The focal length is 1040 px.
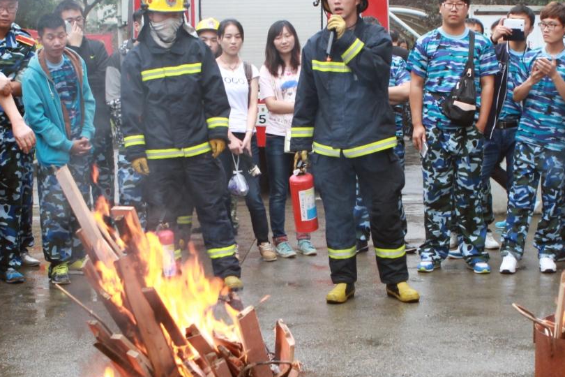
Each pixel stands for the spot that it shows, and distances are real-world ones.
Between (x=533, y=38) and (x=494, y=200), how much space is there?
24.6 ft

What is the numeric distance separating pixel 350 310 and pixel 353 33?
1803mm

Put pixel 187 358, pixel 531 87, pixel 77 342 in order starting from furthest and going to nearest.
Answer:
pixel 531 87 → pixel 77 342 → pixel 187 358

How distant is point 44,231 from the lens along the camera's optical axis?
7974 millimetres

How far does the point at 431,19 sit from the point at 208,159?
1508cm

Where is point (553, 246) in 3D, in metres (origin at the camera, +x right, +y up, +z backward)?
(2.08, -0.44, -7.86)

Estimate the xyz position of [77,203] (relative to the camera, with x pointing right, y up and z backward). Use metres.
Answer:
(-0.79, -0.06, -4.06)

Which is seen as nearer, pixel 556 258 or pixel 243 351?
pixel 243 351

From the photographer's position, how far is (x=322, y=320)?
651 centimetres

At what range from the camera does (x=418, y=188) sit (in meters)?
12.7

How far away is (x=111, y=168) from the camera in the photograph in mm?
8703

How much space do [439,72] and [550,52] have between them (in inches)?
39.7

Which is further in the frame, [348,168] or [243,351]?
[348,168]

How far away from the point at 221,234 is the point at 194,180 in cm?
42

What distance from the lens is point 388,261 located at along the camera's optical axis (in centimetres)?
696

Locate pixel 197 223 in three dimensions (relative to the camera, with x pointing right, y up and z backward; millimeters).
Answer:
(-836, -342, -10394)

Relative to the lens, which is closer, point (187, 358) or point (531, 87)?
point (187, 358)

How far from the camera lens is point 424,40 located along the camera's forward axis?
7703 millimetres

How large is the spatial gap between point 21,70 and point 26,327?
218 cm

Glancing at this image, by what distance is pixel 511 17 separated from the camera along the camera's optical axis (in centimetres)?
884

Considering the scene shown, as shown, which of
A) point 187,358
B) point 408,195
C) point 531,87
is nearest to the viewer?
point 187,358

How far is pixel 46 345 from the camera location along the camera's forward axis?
6145 millimetres

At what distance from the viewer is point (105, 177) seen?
871 cm
